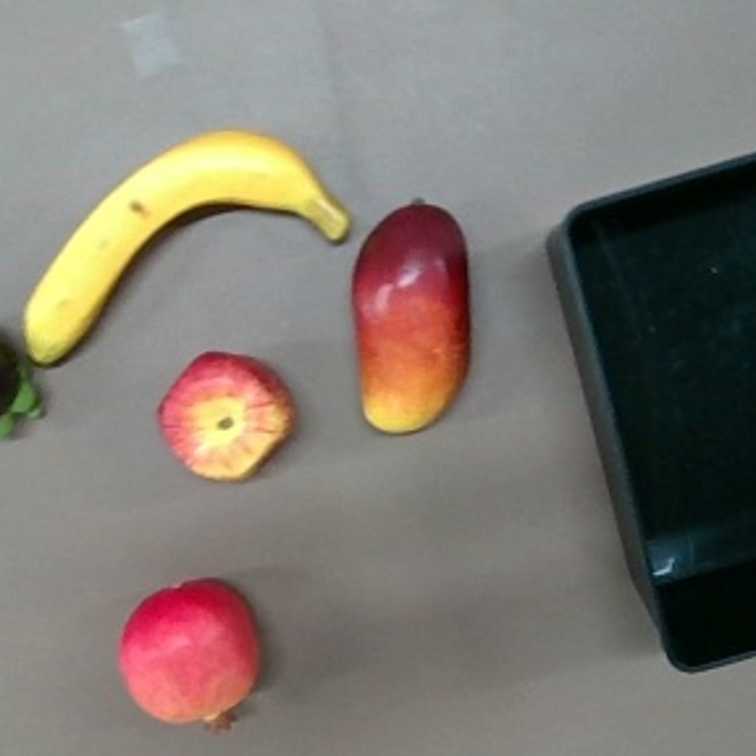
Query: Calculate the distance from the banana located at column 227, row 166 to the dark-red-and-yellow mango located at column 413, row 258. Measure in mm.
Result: 109 mm
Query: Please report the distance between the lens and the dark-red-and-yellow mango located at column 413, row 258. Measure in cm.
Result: 51.9 cm
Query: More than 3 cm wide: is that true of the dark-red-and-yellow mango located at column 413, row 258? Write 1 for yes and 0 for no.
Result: 1
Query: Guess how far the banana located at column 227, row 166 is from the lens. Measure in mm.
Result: 529 mm
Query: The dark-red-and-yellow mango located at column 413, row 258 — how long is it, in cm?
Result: 12.0 cm
